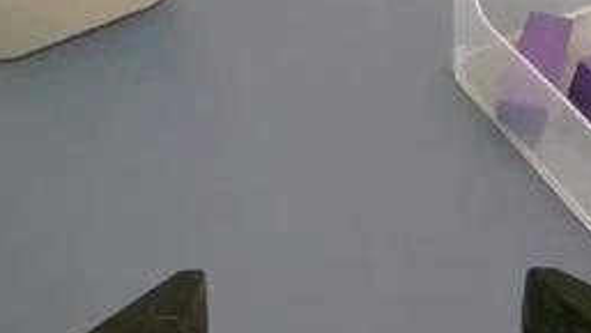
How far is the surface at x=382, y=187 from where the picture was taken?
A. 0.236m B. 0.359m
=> B.
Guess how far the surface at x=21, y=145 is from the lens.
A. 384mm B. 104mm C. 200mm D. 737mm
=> A.
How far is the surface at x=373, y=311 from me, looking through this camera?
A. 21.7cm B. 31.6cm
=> B.
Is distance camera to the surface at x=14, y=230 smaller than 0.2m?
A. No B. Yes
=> A.
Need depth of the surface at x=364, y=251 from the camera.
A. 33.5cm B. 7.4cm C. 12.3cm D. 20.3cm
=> A.
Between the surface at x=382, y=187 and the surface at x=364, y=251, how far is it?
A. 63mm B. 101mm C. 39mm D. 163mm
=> C.
